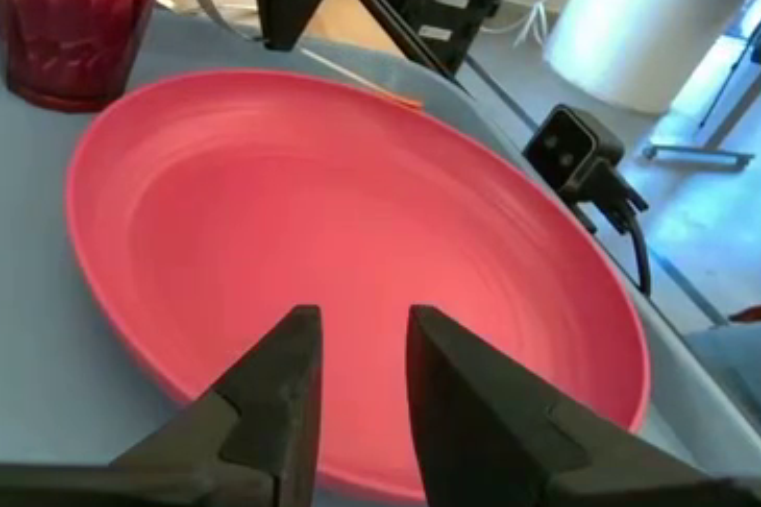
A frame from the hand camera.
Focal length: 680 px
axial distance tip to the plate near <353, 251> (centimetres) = 20
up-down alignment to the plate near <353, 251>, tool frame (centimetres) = 7 down
